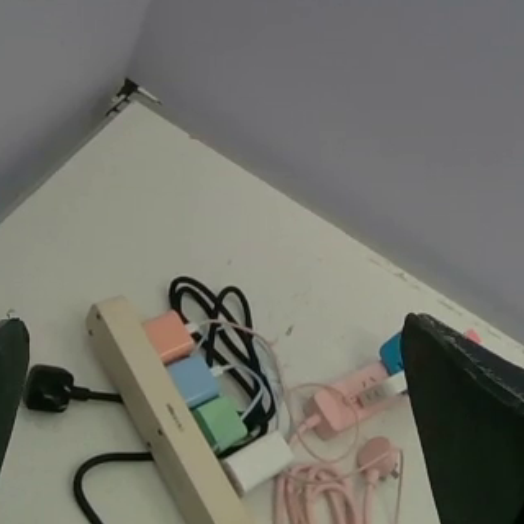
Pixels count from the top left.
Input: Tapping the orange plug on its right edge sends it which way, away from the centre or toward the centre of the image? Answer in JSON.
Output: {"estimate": "away from the centre"}
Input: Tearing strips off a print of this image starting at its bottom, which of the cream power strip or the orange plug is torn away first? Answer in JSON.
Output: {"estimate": "the cream power strip"}
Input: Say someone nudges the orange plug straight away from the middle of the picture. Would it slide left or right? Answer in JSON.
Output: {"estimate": "left"}
